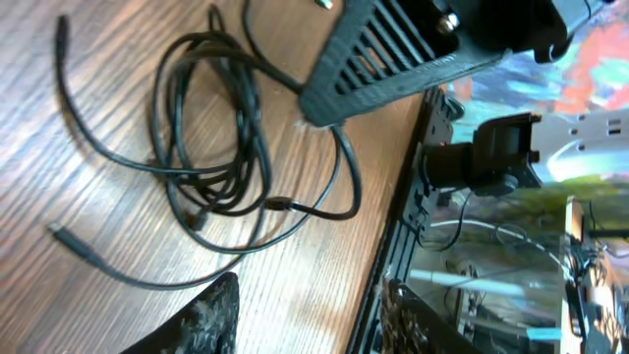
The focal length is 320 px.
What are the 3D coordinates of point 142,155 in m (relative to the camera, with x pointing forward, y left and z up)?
(0.247, 0.134, 0.017)

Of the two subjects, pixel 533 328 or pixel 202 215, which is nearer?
pixel 202 215

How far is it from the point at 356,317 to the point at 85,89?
1.175 ft

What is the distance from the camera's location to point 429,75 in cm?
12.0

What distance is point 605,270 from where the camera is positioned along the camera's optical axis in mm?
1310

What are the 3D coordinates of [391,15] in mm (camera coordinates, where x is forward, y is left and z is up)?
(114, -27, 58)

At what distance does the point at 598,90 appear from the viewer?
0.865m

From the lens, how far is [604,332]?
48.42 inches

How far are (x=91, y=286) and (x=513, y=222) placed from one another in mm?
1555

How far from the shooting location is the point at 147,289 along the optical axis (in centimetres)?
24.3

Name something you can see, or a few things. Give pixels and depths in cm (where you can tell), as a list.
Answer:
- cables (246, 156)
- table (329, 261): 36.9 cm

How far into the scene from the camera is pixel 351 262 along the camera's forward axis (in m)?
0.392

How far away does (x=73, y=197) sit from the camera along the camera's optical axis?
0.217 meters

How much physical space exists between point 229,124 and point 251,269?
0.453ft

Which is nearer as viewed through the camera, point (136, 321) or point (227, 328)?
point (227, 328)

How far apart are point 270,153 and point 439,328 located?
0.275m

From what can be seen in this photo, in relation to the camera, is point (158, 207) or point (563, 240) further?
point (563, 240)

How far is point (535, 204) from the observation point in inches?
52.84
